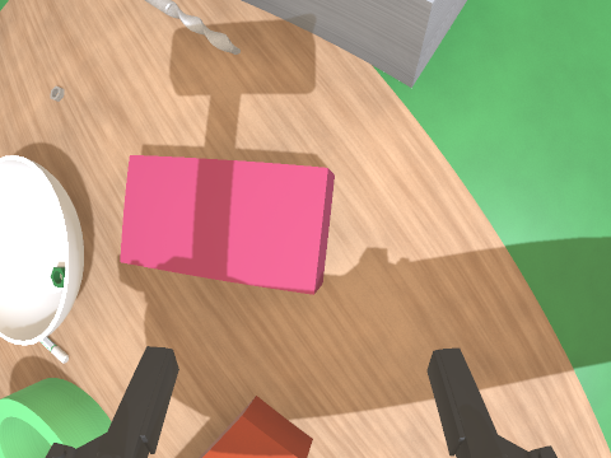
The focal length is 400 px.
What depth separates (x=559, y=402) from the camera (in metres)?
0.181

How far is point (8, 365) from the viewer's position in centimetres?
25.1

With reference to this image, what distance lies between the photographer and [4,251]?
0.232 m

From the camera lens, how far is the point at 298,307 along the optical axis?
0.206 metres

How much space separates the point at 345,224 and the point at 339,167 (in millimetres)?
29

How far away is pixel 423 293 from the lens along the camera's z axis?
194mm

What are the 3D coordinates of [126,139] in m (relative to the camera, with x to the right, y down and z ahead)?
(-0.110, -0.055, 0.222)

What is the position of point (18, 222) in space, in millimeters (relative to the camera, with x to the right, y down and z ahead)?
(-208, -5, 235)

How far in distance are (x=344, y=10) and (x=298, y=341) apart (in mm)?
164

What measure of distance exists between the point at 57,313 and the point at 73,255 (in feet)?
0.117

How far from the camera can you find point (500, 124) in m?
0.186

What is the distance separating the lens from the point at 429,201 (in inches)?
7.58

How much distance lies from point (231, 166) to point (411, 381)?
0.474 feet

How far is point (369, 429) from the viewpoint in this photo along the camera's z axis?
0.201 metres

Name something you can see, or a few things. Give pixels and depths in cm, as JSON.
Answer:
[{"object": "nut", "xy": [57, 277], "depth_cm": 22.4}, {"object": "block", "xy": [228, 220], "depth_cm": 18.0}, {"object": "bowl", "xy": [21, 249], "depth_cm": 23.7}]
